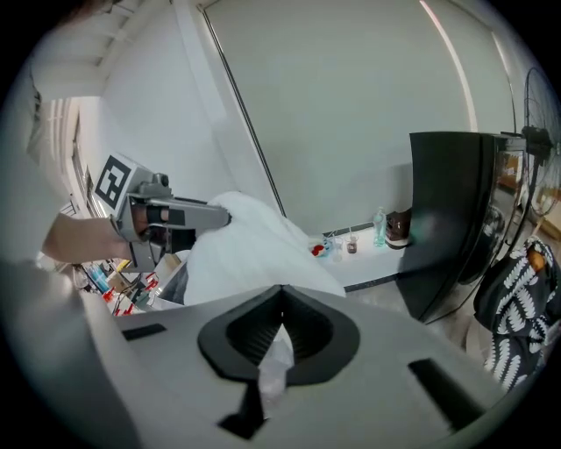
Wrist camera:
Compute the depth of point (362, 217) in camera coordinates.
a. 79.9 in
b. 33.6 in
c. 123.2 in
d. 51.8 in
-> b
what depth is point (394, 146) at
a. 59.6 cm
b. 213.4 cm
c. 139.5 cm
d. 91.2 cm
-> a
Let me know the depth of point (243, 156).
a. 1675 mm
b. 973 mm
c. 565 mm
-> c
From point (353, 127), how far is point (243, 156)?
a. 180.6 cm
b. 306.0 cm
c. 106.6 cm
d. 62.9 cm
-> d
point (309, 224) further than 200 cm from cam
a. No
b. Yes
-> a
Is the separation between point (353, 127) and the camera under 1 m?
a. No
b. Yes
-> b
